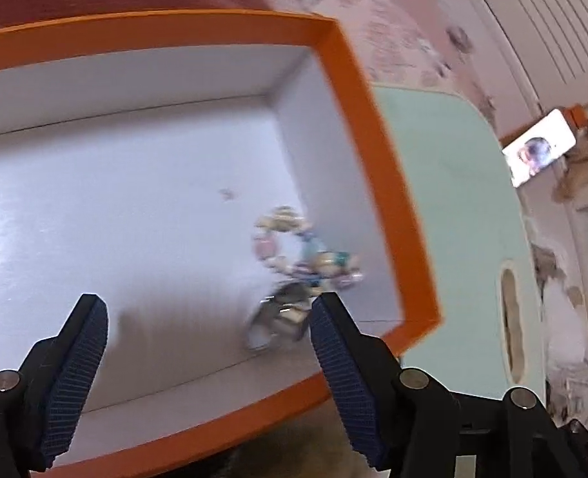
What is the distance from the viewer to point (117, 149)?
0.533 feet

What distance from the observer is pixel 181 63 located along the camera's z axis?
14.6 centimetres

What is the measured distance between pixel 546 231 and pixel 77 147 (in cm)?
77.8

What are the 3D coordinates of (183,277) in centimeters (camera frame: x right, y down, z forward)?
(-4.7, 1.7, 16.7)

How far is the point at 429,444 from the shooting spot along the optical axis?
0.064 metres

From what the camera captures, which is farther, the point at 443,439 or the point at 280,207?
the point at 280,207

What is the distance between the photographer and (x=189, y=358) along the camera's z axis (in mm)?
163

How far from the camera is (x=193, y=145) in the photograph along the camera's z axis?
179mm

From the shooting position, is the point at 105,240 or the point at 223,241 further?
the point at 223,241

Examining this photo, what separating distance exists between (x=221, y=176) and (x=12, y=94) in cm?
10.0

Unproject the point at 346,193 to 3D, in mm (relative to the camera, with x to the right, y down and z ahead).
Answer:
(24, -19, 176)

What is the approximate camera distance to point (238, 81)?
178 millimetres

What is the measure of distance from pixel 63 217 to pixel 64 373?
0.313ft

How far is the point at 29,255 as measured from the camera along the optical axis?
138mm

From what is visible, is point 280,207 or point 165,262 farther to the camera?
point 280,207

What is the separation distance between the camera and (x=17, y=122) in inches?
5.27

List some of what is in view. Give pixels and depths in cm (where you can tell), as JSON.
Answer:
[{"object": "beaded bracelet", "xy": [303, 244]}, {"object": "orange box", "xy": [371, 121], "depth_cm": 15.6}]
